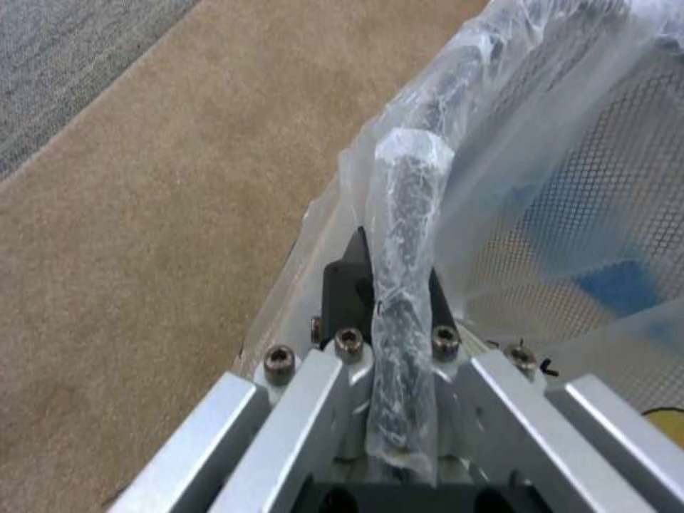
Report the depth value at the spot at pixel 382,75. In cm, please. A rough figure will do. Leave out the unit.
71
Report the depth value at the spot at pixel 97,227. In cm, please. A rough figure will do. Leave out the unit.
40
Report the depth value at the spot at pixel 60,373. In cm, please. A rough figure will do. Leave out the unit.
33
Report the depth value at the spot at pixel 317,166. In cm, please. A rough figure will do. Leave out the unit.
54
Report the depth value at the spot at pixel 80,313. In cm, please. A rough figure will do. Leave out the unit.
36
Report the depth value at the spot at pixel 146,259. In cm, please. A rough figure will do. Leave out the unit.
40
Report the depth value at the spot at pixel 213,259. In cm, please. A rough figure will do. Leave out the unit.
43
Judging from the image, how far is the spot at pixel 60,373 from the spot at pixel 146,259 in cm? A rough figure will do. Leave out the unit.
12
